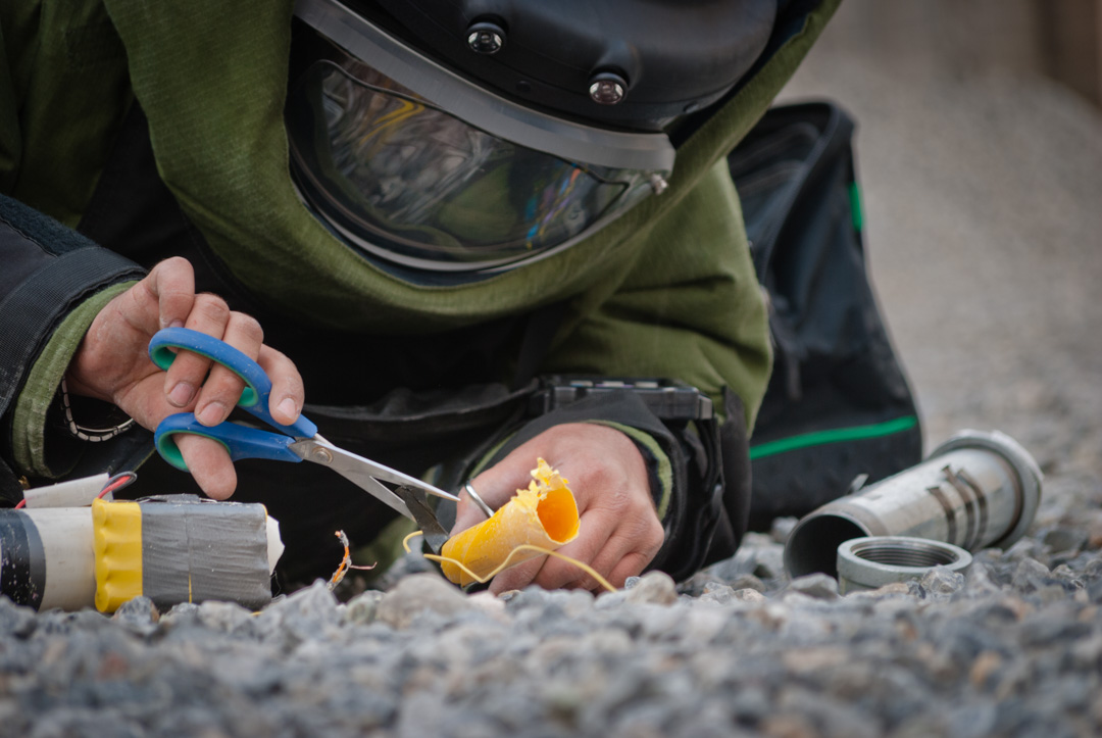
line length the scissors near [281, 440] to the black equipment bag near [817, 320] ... 28.2 inches
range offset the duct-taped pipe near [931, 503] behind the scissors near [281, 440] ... 8.3 inches
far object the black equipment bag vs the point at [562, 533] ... the black equipment bag
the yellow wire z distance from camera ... 32.9 inches
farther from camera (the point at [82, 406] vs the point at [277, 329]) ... the point at [277, 329]
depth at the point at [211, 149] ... 36.3 inches
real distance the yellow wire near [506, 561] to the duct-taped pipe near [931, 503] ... 14.9 inches
